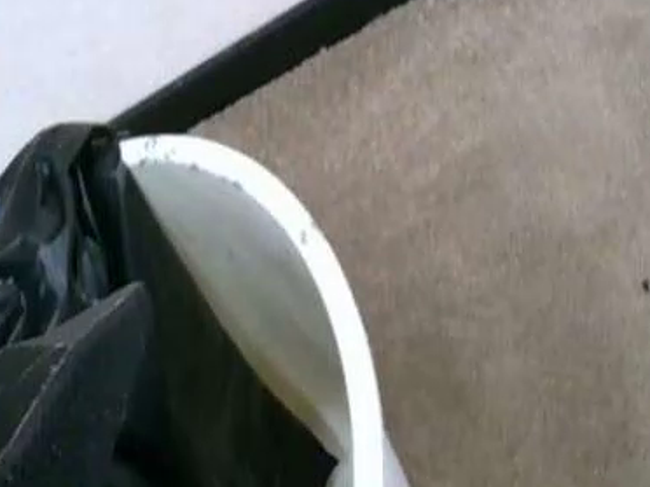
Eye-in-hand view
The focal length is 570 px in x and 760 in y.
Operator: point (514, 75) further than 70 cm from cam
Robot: nope
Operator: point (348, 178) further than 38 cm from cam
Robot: yep
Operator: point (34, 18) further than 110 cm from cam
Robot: nope
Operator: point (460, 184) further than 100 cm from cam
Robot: nope
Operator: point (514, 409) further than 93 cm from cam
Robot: nope
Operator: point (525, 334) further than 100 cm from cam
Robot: nope
